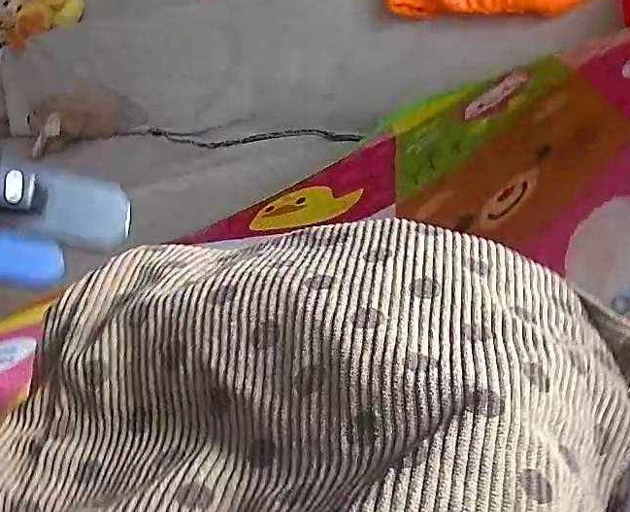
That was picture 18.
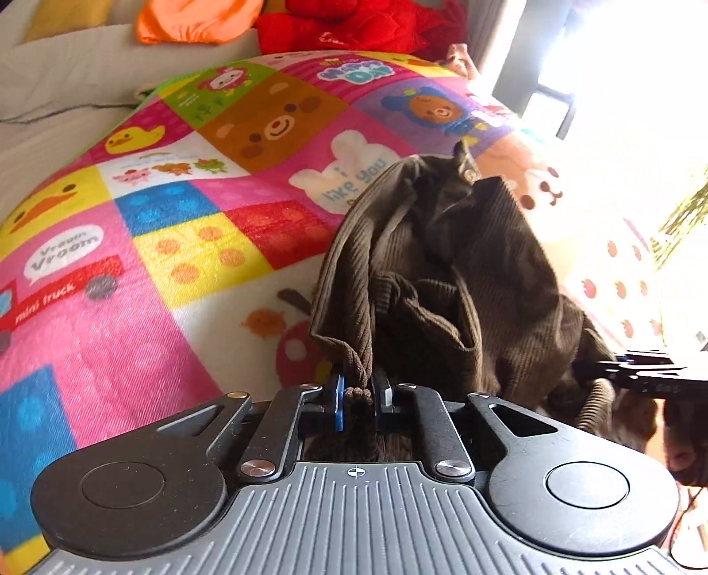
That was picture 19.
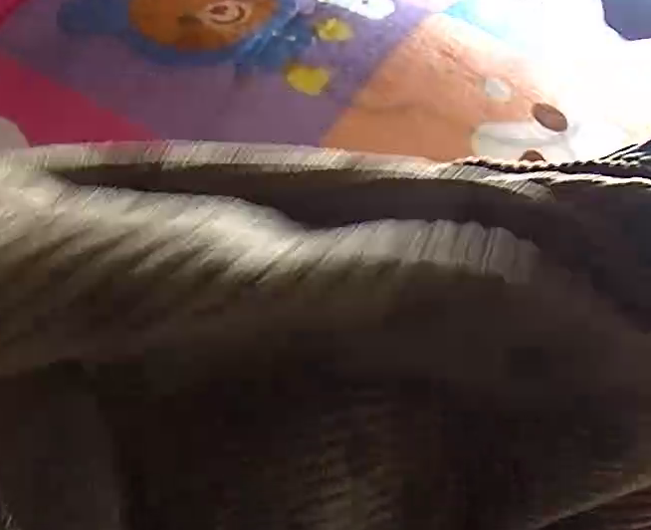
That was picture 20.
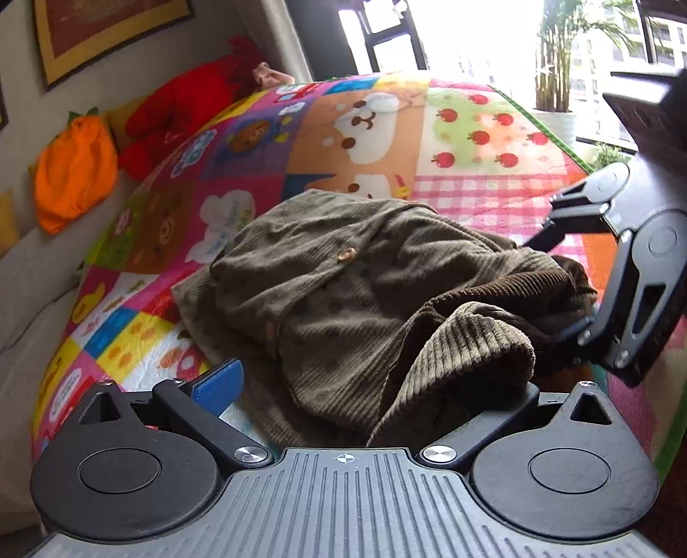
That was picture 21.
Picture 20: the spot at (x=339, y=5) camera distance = 434 mm.
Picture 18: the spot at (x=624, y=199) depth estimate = 366 mm.
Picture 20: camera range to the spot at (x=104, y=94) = 376 mm.
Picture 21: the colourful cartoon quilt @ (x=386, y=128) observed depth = 440 mm.
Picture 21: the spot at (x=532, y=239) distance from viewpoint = 209 mm.
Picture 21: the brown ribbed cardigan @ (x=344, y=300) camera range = 223 mm.
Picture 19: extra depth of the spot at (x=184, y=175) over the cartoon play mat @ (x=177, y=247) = 110 mm.
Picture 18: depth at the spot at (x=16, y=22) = 1980 mm.
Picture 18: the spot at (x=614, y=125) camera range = 425 mm.
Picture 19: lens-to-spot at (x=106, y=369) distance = 157 mm.
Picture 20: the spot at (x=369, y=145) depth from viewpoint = 378 mm.
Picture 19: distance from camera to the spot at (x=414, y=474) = 60 mm.
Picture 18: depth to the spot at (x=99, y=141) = 1487 mm.
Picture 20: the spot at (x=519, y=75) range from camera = 431 mm.
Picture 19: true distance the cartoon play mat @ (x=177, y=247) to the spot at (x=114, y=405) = 151 mm.
